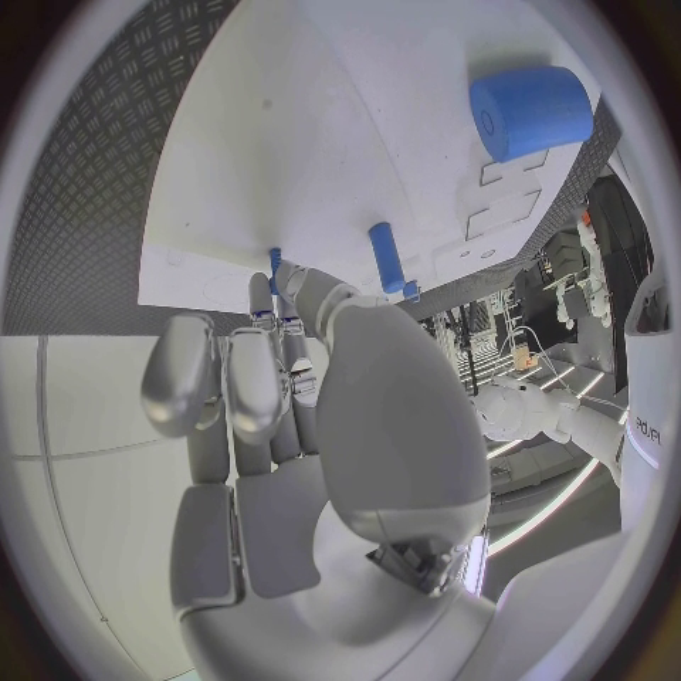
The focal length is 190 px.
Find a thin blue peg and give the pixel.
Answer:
(275, 267)

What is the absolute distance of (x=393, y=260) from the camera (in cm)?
11.6
